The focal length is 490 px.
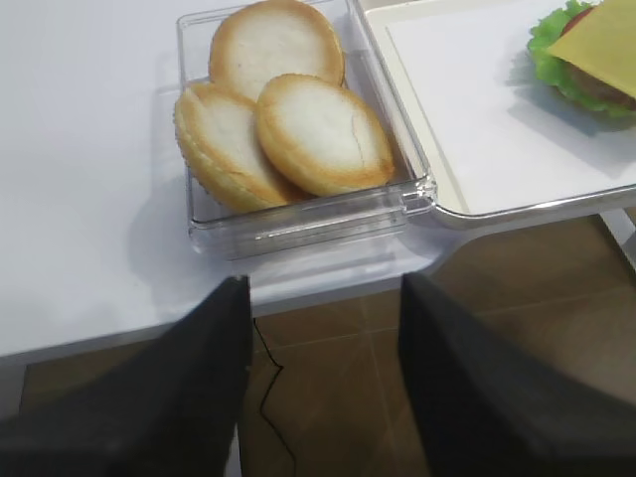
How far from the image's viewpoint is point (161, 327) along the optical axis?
281 millimetres

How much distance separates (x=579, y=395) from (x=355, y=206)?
0.648 feet

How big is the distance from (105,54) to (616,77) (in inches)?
15.40

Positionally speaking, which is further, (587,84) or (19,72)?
(19,72)

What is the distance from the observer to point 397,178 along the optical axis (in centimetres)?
29.8

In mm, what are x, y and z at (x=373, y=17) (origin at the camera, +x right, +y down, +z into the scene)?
(46, -171, 421)

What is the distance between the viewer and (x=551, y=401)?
0.07m

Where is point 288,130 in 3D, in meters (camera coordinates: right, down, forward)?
(-0.017, -0.048, 0.277)

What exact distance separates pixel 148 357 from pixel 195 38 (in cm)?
32.4

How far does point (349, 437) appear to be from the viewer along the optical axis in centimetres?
96.1

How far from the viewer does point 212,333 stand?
0.292 feet

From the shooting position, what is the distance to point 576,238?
1.18 m

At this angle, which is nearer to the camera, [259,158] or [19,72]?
[259,158]

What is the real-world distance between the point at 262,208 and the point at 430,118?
0.16 metres

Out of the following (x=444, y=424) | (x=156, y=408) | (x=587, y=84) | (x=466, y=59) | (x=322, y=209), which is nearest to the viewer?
(x=156, y=408)

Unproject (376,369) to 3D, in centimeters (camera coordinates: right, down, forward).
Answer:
(12.1, 32.5, 103.5)

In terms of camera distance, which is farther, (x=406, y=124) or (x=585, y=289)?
(x=585, y=289)

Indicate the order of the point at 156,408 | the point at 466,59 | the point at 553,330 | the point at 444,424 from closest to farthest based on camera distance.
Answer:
the point at 156,408 → the point at 444,424 → the point at 466,59 → the point at 553,330

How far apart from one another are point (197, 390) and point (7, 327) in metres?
0.27

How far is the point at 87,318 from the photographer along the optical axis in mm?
284

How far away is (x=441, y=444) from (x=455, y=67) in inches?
13.57

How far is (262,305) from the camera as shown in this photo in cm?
28.4

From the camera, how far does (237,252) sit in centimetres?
27.9
